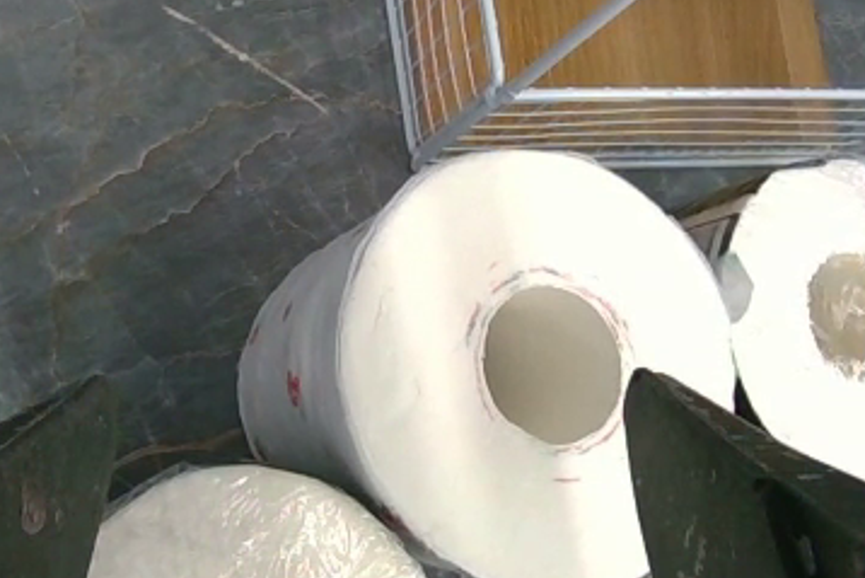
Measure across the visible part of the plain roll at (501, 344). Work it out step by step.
Real span: about 10.3 cm
Edges: (407, 533), (592, 163)
Span in the image = sqrt((592 - 407)^2 + (533 - 163)^2) = 414 px
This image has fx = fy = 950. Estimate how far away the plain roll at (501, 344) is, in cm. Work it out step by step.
Depth = focal length * real span / span in the image = 950 * 10.3 / 414 = 23.6 cm
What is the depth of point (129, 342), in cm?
31.1
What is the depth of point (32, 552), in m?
0.115
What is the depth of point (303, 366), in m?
0.241
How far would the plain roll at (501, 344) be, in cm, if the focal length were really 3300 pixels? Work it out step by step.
Depth = focal length * real span / span in the image = 3300 * 10.3 / 414 = 82.1 cm
